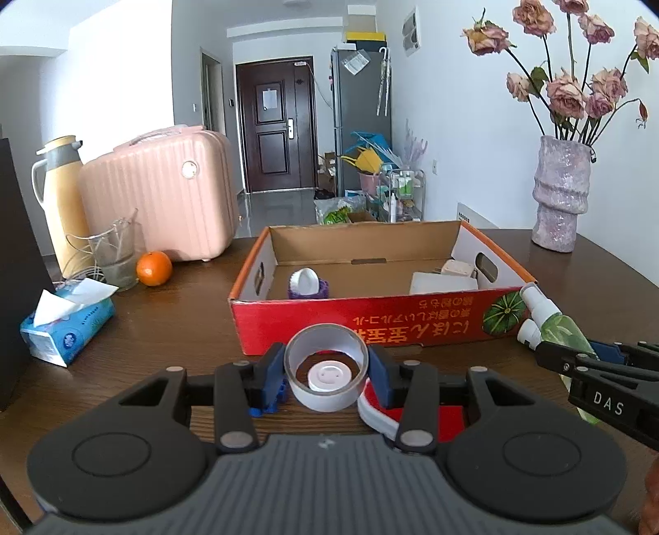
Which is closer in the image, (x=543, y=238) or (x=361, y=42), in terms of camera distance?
(x=543, y=238)

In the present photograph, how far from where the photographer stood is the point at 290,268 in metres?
0.505

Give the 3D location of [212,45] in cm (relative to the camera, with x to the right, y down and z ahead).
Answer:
(-145.6, -289.4, 289.4)

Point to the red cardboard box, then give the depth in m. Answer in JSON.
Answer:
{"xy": [371, 325], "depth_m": 0.299}

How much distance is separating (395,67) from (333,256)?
8.827ft

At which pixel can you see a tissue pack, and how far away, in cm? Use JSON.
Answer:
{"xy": [68, 325], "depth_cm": 29.3}

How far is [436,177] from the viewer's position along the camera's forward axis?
181.2 centimetres

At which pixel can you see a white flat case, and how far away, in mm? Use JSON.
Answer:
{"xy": [441, 283], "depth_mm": 356}

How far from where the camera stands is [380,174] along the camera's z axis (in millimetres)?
2246

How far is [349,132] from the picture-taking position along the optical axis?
2828 mm

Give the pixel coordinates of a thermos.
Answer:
(62, 194)

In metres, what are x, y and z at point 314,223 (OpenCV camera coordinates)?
(-0.150, -0.545, 3.281)

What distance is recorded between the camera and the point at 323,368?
28.8cm

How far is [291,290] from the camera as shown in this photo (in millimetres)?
396

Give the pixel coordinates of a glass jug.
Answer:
(113, 255)

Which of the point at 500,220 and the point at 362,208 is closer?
the point at 500,220

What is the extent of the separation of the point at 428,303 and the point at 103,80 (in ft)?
11.094

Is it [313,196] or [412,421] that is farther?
[313,196]

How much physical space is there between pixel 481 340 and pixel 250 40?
506.1cm

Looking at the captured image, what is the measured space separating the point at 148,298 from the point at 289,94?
181.14 inches

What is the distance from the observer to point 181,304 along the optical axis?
0.418 metres

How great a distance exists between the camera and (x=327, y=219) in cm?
265.9

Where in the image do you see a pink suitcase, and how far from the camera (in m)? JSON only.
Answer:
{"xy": [165, 194], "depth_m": 0.469}
